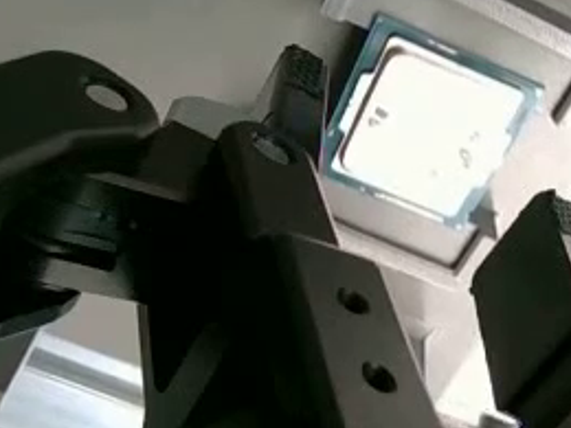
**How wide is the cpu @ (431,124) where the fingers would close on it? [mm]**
37 mm

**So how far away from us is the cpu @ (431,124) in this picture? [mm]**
181 mm

